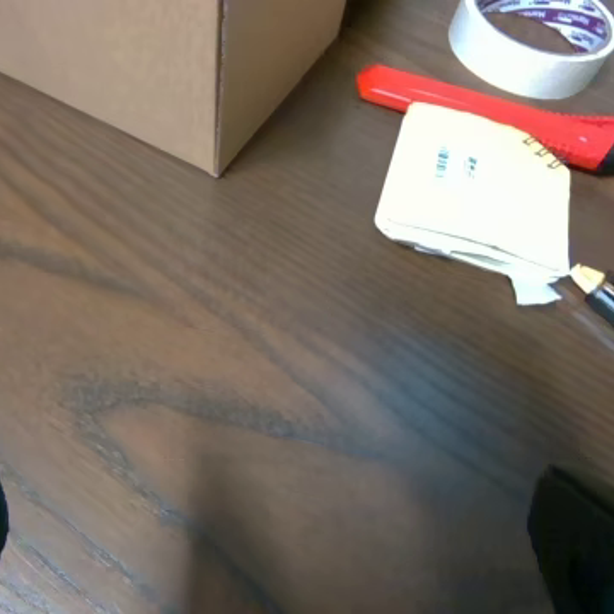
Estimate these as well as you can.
Sideways bump of the white tape roll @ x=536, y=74 with the gripper: leading edge is right or left, camera view?
A: left B: right
-> B: right
In a selfie-style mirrored version of this photo, is the white tape roll on the right side?
A: no B: yes
-> A: no
